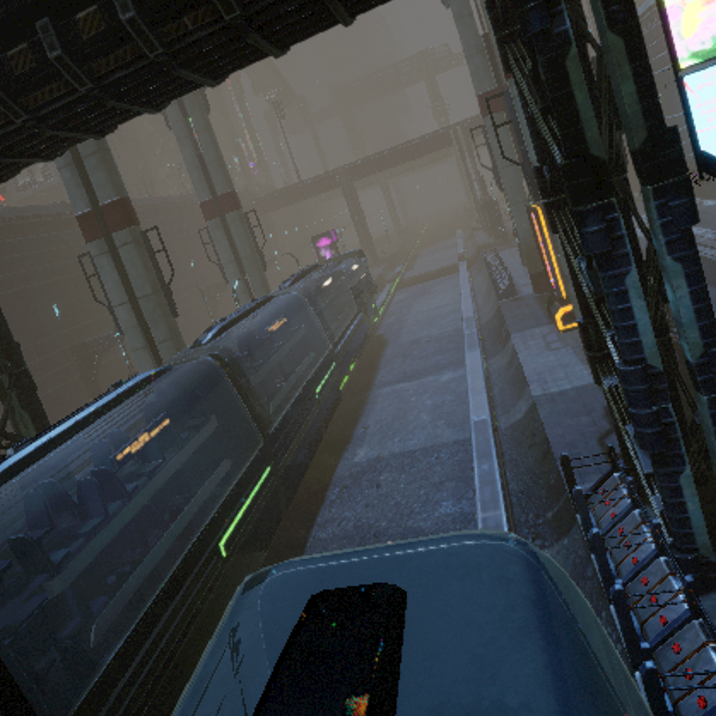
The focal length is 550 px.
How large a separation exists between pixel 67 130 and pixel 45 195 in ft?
178

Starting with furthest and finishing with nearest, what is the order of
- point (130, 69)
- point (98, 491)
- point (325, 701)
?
point (98, 491) → point (130, 69) → point (325, 701)

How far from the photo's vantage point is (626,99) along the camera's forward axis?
6.92 meters

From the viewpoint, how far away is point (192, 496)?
12205 millimetres

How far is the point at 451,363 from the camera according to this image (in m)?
25.9

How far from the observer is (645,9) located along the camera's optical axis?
121 ft

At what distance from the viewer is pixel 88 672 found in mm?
8605

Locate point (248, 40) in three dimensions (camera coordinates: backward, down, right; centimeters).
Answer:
(-789, -496, -171)

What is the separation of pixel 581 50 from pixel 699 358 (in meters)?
5.37

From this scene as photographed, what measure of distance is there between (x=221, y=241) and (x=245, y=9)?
75.1 feet

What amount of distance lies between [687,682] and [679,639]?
0.54 m

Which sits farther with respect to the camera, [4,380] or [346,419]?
[346,419]

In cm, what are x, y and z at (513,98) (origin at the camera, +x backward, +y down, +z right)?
(-1566, -768, 453)

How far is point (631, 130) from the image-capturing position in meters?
7.05

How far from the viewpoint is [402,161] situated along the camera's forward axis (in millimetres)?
59323

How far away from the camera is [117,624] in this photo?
9.67 m

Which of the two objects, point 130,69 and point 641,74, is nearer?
point 641,74

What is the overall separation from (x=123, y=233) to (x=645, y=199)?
17.1 m

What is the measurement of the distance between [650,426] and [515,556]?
551 cm

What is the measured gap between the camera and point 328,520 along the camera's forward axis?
1637 cm

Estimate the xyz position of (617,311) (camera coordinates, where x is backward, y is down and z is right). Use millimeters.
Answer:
(-7840, -688, 3559)

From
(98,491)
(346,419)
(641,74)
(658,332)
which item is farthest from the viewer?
(346,419)
